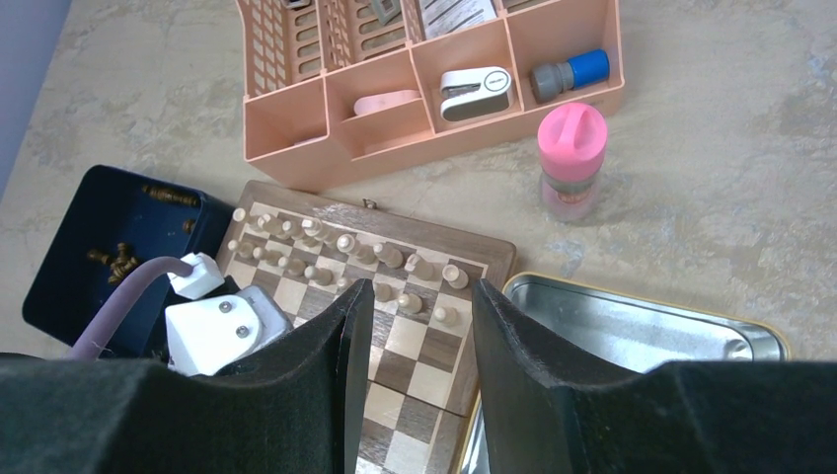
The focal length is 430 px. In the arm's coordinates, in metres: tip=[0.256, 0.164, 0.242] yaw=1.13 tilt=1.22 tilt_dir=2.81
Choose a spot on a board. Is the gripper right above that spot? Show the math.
Board: at (422, 357)
Going straight down, the gripper lands at: (506, 341)
Gap right in the picture ~ -0.066 m
Gap up in the picture ~ -0.013 m
Picture right, in the arm's axes = (cos(yaw), sin(yaw)) = (cos(1.13), sin(1.13)) = (0.427, 0.904)
Picture up, in the arm's axes = (-sin(yaw), cos(yaw)) = (-0.904, 0.427)
Move = gap right * picture right + gap up * picture up = -0.066 * (0.427, 0.904) + (-0.013) * (-0.904, 0.427) = (-0.016, -0.065) m
Goal = tip + move = (0.256, 0.164) + (-0.016, -0.065) = (0.240, 0.099) m
Distance to move = sqrt((-0.016)**2 + (-0.065)**2) = 0.067 m
Lined up (within 0.02 m)? 0.067 >= 0.02, so no
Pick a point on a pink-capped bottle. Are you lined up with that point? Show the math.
Pink-capped bottle: at (573, 127)
Going straight down, the gripper lands at: (506, 341)
Gap right in the picture ~ 0.063 m
Gap up in the picture ~ 0.109 m
Picture right, in the arm's axes = (cos(yaw), sin(yaw)) = (cos(1.13), sin(1.13)) = (0.427, 0.904)
Picture up, in the arm's axes = (-sin(yaw), cos(yaw)) = (-0.904, 0.427)
Move = gap right * picture right + gap up * picture up = 0.063 * (0.427, 0.904) + 0.109 * (-0.904, 0.427) = (-0.072, 0.103) m
Goal = tip + move = (0.256, 0.164) + (-0.072, 0.103) = (0.184, 0.267) m
Distance to move = sqrt((-0.072)**2 + 0.103**2) = 0.126 m
Lined up (within 0.02 m)? 0.126 >= 0.02, so no
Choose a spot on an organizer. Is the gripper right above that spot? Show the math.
Organizer: at (327, 58)
Going straight down, the gripper lands at: (506, 341)
Gap right in the picture ~ -0.137 m
Gap up in the picture ~ 0.251 m
Picture right, in the arm's axes = (cos(yaw), sin(yaw)) = (cos(1.13), sin(1.13)) = (0.427, 0.904)
Picture up, in the arm's axes = (-sin(yaw), cos(yaw)) = (-0.904, 0.427)
Move = gap right * picture right + gap up * picture up = -0.137 * (0.427, 0.904) + 0.251 * (-0.904, 0.427) = (-0.285, -0.017) m
Goal = tip + move = (0.256, 0.164) + (-0.285, -0.017) = (-0.029, 0.147) m
Distance to move = sqrt((-0.285)**2 + (-0.017)**2) = 0.286 m
Lined up (within 0.02 m)? 0.286 >= 0.02, so no
